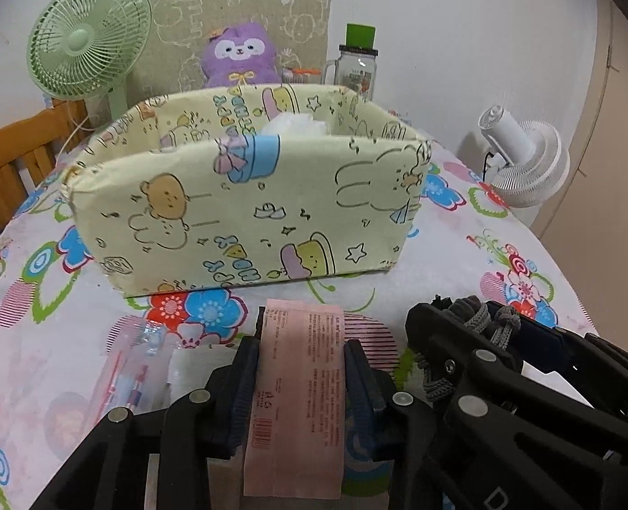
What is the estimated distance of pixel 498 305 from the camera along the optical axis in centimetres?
11.6

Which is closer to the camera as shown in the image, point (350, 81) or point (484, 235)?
point (484, 235)

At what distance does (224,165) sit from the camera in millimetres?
109

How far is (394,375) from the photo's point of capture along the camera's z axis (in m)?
0.141

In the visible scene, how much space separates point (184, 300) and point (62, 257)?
0.153 m

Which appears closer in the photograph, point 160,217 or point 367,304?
point 160,217

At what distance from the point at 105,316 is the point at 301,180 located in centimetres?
15.6

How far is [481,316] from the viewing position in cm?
9.8

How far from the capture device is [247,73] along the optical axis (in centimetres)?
39.4

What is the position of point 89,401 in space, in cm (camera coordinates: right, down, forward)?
(-13.0, 8.3, 10.4)

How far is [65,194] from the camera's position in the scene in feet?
0.288

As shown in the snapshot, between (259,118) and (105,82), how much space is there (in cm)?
30.4

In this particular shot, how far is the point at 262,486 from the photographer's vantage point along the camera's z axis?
0.258 feet

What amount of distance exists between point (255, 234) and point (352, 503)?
14.5 centimetres

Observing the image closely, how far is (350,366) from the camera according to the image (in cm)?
10.4

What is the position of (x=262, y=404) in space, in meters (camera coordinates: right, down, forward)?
(-0.020, 0.060, 0.099)

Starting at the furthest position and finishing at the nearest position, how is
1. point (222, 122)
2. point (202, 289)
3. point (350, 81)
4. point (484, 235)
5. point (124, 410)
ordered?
point (350, 81)
point (484, 235)
point (222, 122)
point (202, 289)
point (124, 410)

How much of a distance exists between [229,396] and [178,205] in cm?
8.6

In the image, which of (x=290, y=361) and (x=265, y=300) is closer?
(x=290, y=361)

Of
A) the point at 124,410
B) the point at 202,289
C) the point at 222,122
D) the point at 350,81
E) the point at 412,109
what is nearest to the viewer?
the point at 124,410

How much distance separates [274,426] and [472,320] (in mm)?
90

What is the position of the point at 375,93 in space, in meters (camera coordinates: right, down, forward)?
(0.154, -0.394, 0.581)

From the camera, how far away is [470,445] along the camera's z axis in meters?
0.035
